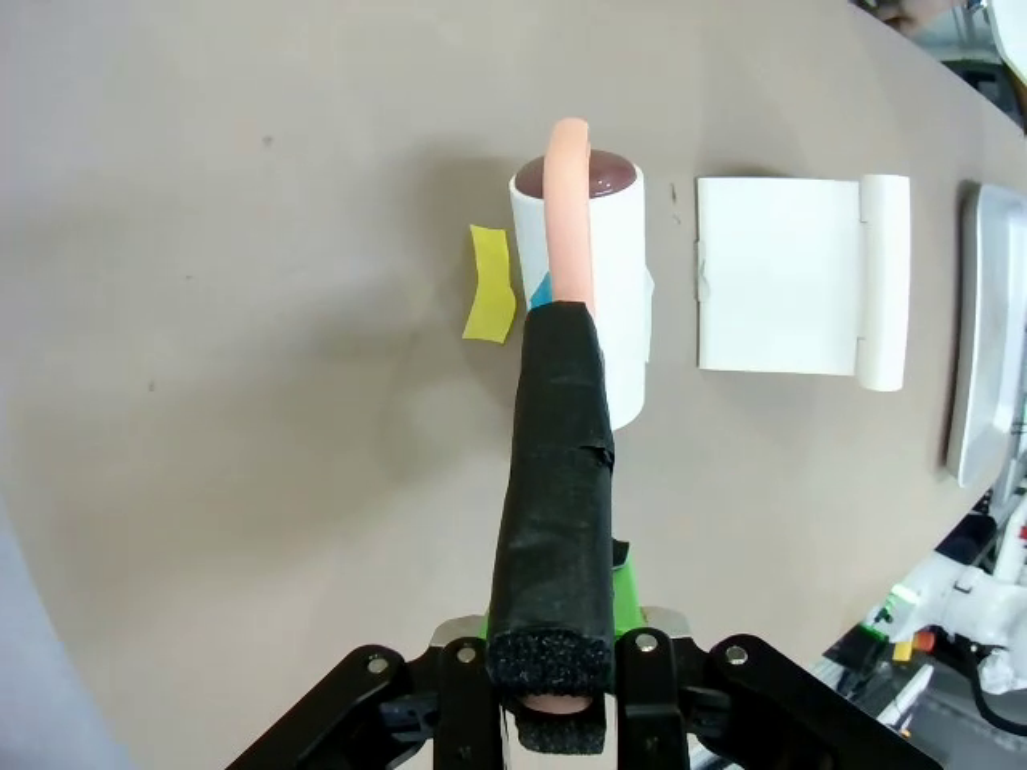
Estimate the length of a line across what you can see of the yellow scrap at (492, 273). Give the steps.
Actual span ≈ 4.6 cm
Opposite edges: (488, 340), (496, 229)
Span in pixels = √((496 - 488)² + (340 - 229)²) = 111 px
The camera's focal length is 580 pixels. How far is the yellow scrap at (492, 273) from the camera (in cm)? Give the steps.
Distance from the camera = focal length · actual span / span in pixels = 580 · 4.6 / 111 = 24.0 cm
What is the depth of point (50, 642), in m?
0.17
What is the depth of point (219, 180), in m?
0.18
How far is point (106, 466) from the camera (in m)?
0.18
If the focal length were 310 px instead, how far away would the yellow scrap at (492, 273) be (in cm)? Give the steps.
Distance from the camera = focal length · actual span / span in pixels = 310 · 4.6 / 111 = 12.8 cm
